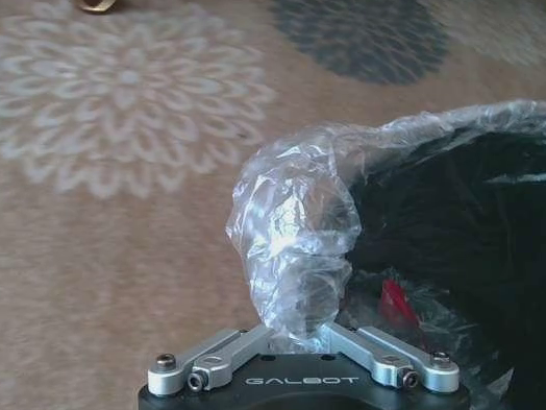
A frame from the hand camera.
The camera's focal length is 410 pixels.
What's the depth of the point at (x=109, y=342) in this frame, in cm? Roughly is fine.
=> 43 cm.
The point at (x=24, y=235) and the point at (x=492, y=63): how much farther off is the second one, in cm? Roughly is fine.
=> 37 cm.
what is distance of the point at (x=292, y=13) to the camera
(in cm) Roughly is fine.
=> 80 cm.
How much distance lies between the point at (x=109, y=342) and the point at (x=24, y=235), point to point, in cm? Roughly is fine.
=> 17 cm.
Could you check if the point at (x=464, y=209) is closer to the camera than 60 cm?
=> Yes.
I need to know: is the point at (x=329, y=235) over 40 cm from the camera?
=> No.
how far away is the point at (x=446, y=210) from the camera in this shot
(in cm) Roughly is fine.
=> 23 cm.
